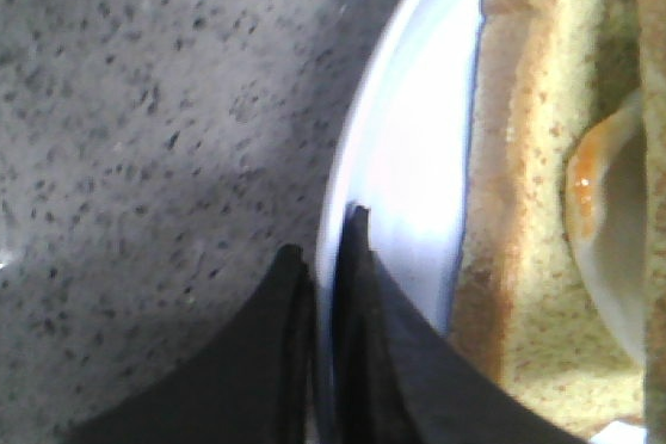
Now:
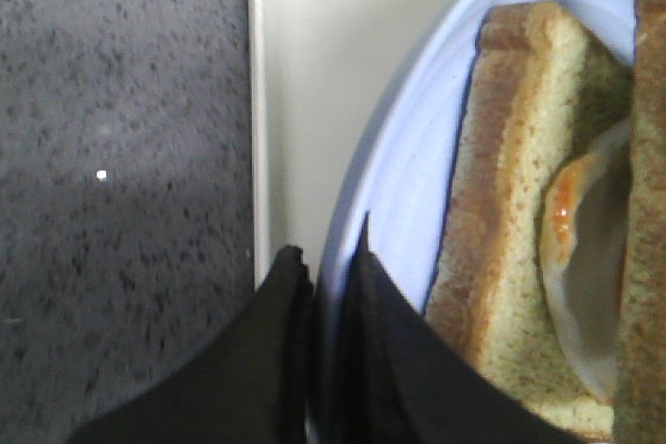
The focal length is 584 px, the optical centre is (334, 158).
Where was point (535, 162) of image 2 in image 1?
moved
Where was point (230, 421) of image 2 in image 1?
on the gripper
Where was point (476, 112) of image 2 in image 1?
moved
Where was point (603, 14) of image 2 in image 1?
out of view
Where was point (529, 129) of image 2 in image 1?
moved
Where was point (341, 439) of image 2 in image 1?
on the gripper
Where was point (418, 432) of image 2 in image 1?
on the gripper
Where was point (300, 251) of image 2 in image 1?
on the gripper
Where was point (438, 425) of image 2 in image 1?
on the gripper
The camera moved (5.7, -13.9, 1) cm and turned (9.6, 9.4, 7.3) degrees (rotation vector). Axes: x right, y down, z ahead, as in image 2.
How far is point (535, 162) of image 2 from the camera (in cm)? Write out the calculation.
Match in image 1: it moved, so can't triangulate
Depth by eye: about 16.6 cm
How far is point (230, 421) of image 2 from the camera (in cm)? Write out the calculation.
Match in image 1: it moves with the camera, so can't triangulate
Depth by eye: about 6.1 cm
